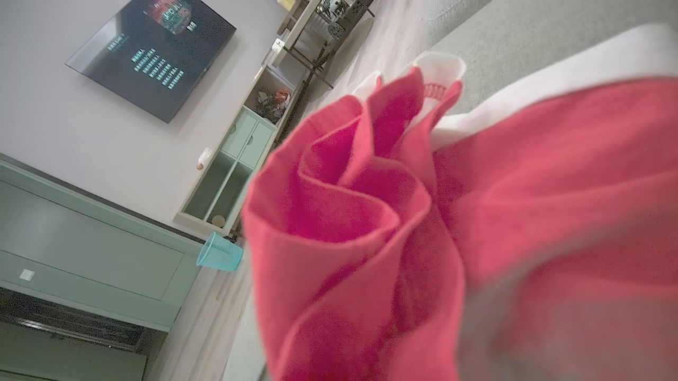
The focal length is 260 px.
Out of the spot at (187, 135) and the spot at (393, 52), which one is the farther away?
the spot at (187, 135)
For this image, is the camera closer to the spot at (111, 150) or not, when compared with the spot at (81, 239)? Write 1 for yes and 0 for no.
1
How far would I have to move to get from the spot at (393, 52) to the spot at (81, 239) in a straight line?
3.03m
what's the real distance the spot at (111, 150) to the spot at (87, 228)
1.02m
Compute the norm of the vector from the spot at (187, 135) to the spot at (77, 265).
1.58m
